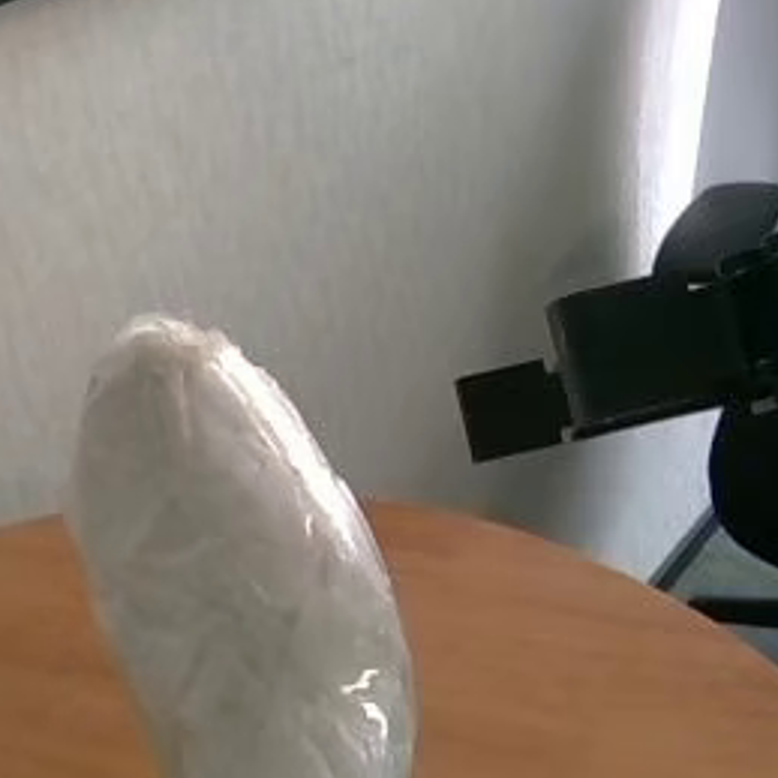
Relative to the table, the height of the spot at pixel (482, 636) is 0.0 cm.
